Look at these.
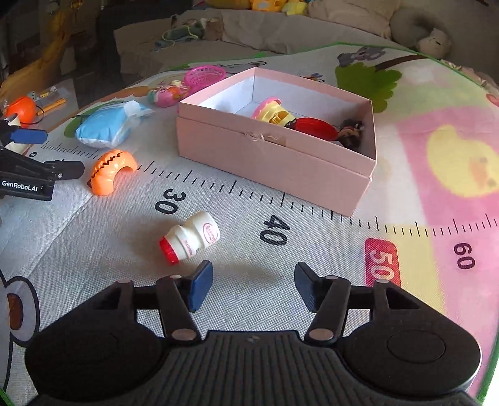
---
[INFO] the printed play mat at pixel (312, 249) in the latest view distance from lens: 0.190 m.
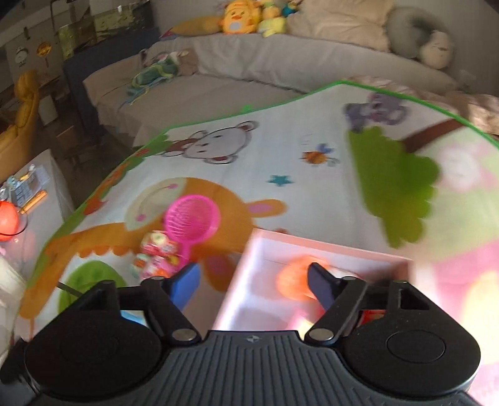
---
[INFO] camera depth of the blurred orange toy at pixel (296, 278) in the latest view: 0.279 m.
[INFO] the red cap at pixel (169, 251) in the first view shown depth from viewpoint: 0.157 m.
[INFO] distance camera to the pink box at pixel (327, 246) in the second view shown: 0.255 m.
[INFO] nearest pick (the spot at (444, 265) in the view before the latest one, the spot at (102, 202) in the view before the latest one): The spot at (444, 265) in the view before the latest one.
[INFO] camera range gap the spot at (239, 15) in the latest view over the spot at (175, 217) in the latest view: 0.693 m.
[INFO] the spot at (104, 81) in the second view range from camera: 1.449 m.
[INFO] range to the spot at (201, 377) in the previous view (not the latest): 0.040 m.
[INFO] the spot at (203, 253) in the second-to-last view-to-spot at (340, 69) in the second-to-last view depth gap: 0.330 m.
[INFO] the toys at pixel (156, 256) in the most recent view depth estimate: 0.299 m.
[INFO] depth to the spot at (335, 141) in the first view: 0.281 m.
